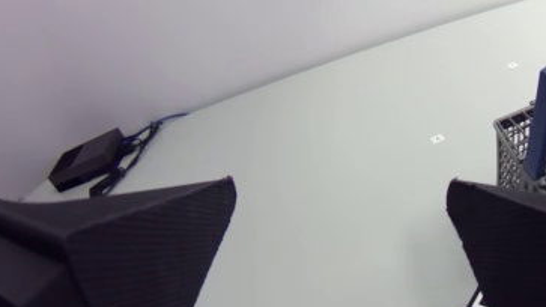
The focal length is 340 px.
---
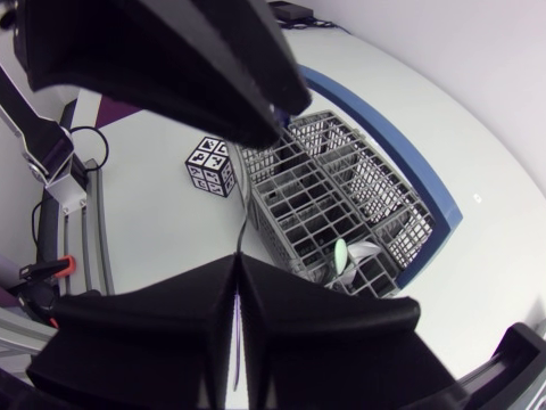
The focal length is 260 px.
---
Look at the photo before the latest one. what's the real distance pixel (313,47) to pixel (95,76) About 57.3 cm, straight-line.
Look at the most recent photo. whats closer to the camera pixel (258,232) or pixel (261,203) Pixel (261,203) is closer to the camera.
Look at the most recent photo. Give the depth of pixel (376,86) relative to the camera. Around 57.1 cm.
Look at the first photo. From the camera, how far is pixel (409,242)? Looks like 35.1 cm.
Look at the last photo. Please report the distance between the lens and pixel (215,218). About 37.5 cm.
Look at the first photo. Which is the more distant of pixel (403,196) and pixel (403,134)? I'd go with pixel (403,134).
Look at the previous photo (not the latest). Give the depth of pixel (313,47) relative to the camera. It's 76.1 cm away.
